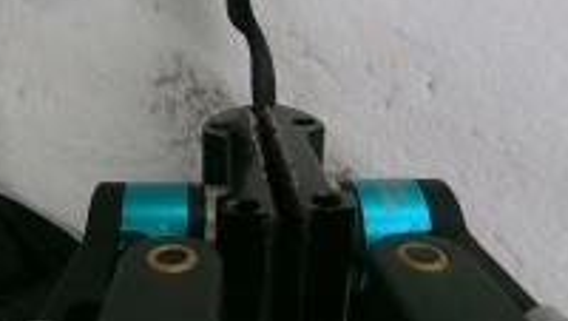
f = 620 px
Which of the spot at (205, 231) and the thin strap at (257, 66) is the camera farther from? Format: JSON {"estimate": "thin strap at (257, 66)"}
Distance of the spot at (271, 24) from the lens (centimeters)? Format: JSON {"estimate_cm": 13.6}
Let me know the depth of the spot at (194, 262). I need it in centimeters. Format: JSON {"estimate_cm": 7.0}
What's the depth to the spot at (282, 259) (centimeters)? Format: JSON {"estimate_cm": 8.5}
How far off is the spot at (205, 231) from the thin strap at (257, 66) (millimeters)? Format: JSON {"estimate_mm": 54}
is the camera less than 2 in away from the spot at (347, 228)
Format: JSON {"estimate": false}
